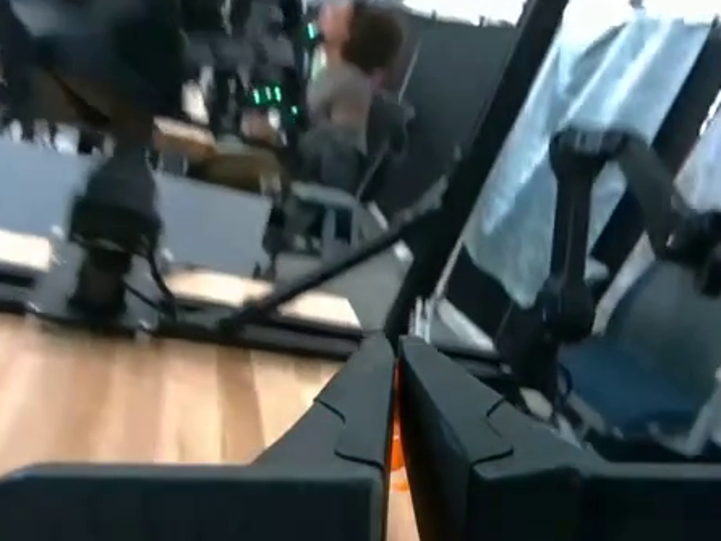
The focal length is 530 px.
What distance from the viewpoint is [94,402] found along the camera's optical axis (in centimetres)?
47.0

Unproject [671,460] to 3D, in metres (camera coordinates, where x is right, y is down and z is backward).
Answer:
(1.084, 0.663, -1.832)

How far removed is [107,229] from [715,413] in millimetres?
2006

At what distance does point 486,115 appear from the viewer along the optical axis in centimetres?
58.4

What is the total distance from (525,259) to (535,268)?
0.09m

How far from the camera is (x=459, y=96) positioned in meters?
3.39

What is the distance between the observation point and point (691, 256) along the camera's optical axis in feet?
1.95

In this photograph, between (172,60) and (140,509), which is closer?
(140,509)

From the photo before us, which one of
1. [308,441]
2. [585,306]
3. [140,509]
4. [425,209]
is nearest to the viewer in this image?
[140,509]

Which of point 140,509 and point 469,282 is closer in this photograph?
point 140,509

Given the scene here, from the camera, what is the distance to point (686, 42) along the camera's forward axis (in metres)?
2.06

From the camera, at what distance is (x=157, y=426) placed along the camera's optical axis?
47.2 cm

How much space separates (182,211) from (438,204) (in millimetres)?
1138

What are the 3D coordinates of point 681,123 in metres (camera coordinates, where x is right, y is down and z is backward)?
(1.252, -0.573, -2.056)

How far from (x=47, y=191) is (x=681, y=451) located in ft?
6.98

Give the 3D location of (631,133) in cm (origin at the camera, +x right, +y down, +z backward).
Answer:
(36.5, -18.5, -71.1)

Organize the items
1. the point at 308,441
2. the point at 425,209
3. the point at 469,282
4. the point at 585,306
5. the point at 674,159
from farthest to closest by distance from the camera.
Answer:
the point at 469,282
the point at 674,159
the point at 585,306
the point at 425,209
the point at 308,441

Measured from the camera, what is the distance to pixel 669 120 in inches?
82.60

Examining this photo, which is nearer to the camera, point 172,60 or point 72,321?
point 172,60

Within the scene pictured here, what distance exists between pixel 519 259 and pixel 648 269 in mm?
696

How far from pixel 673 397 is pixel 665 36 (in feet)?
4.72

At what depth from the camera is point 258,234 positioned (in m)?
1.61

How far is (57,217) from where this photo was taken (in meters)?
1.37
